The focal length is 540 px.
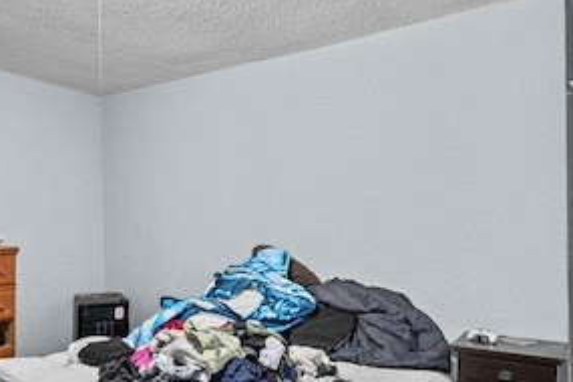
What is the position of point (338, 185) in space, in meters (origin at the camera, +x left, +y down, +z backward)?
(-0.36, -0.02, -3.87)

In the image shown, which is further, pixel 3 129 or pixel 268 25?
pixel 3 129

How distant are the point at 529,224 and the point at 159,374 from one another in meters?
2.19

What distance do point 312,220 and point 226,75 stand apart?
1.46 m

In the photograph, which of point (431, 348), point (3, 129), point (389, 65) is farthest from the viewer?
point (3, 129)

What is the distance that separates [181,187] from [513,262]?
2.76 meters

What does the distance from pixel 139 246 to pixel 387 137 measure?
8.45ft

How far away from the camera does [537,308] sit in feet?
10.1

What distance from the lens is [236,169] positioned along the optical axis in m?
4.41

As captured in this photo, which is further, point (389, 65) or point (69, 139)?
point (69, 139)

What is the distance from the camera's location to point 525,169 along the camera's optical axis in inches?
124

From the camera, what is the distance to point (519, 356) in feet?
8.75

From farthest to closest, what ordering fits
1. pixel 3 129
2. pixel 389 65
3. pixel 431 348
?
pixel 3 129
pixel 389 65
pixel 431 348

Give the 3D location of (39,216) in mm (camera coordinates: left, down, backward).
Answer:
(2176, 231, -4694)

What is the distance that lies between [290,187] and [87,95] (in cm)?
241

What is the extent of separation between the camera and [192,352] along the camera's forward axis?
89.4 inches

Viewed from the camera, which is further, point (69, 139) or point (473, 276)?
point (69, 139)

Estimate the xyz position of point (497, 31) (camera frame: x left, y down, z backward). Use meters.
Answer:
(-1.22, -0.92, -3.31)

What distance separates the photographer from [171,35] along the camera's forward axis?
148 inches

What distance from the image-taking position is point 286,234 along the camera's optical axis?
4.10 metres

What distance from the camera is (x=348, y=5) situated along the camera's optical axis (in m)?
3.31

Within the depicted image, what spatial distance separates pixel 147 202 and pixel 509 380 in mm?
3395

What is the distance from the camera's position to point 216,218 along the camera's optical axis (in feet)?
14.8
